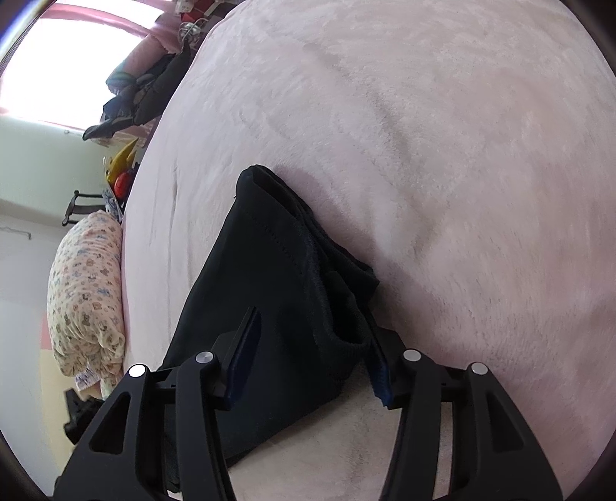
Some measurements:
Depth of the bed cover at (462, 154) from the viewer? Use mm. Close to 91 mm.
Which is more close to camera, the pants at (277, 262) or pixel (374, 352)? The nearer one is pixel (374, 352).
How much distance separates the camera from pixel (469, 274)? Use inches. About 3.3 in from the camera.
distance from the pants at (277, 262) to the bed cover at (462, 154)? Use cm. roughly 12.2 cm
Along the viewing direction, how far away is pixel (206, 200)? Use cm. Maybe 25.8 cm.
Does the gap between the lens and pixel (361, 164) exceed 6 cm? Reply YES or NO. YES.
